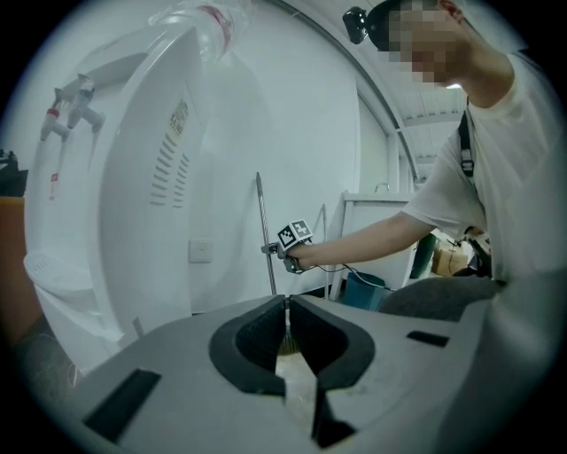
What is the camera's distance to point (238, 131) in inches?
19.36

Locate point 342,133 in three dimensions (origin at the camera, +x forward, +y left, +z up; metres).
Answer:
(0.874, -0.434, 0.735)

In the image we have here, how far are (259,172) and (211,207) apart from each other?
0.257 metres

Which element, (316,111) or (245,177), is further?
(316,111)

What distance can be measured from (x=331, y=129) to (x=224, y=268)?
1.090 m

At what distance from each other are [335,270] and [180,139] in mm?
1036

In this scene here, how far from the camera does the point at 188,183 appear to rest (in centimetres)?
29.9

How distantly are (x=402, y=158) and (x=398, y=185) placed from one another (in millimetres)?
1340

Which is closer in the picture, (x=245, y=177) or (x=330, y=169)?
(x=245, y=177)

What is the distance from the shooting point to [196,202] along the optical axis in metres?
0.446

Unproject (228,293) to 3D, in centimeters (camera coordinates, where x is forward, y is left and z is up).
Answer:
(54.7, 26.7, -30.3)

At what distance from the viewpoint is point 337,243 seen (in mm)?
351

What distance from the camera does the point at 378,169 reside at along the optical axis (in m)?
1.622

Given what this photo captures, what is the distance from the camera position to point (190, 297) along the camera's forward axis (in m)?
0.454

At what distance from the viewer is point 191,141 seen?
252 mm

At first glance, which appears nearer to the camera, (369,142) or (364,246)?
(364,246)

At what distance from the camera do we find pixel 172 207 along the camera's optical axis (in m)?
0.238
